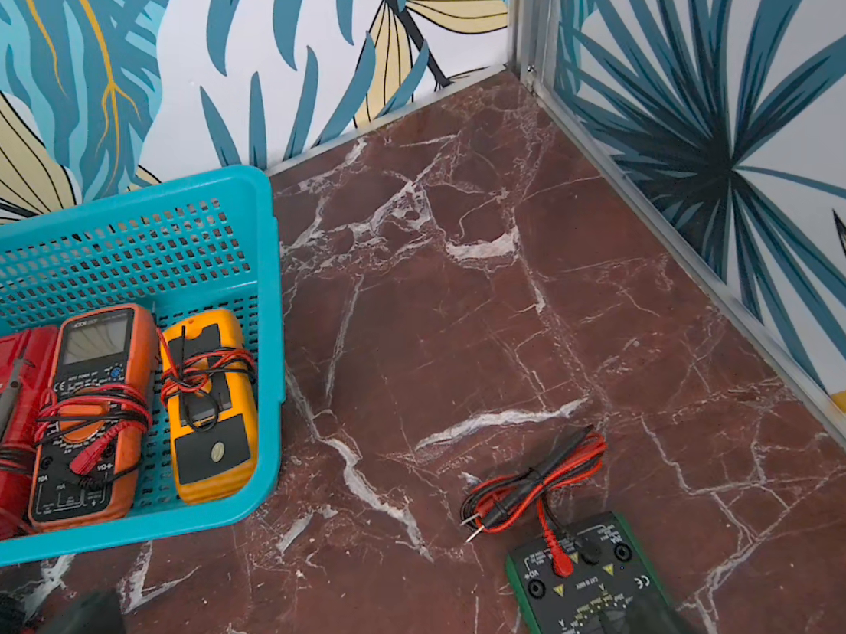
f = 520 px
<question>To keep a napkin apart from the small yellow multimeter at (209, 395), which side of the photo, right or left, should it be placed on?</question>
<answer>Right</answer>
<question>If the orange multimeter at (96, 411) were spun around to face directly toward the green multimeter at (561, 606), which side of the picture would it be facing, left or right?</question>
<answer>Right</answer>
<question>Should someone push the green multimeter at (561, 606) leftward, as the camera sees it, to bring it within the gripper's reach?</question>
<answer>Yes</answer>
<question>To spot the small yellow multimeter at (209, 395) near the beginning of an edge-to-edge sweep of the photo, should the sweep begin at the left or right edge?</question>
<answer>Left</answer>
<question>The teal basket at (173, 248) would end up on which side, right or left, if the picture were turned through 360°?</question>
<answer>Left</answer>
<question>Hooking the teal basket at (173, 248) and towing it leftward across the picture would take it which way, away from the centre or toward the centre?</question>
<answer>Away from the centre</answer>
